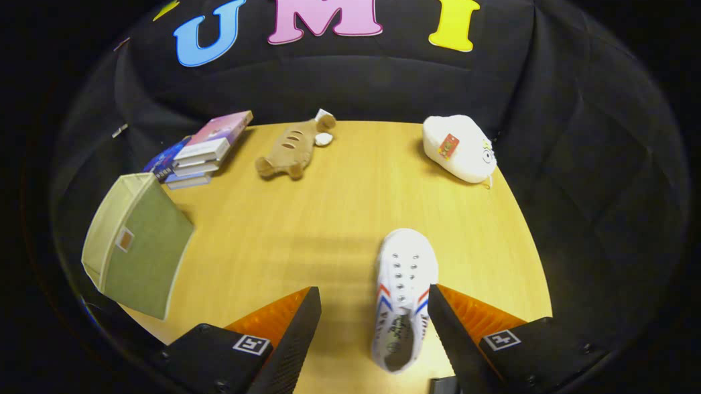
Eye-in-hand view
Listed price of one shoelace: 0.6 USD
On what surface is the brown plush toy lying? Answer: On the wooden table
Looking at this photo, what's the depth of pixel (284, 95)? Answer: 67.6 cm.
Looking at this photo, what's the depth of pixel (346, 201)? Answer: 42.0 cm.
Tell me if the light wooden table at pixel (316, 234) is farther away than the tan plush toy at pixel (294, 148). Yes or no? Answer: No.
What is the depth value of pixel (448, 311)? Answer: 9.7 cm.
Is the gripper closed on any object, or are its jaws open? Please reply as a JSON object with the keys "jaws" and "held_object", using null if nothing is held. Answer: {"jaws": "open", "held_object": null}
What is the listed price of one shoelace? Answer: The listed price of one shoelace is 0.6 USD.
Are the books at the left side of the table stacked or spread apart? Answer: Stacked
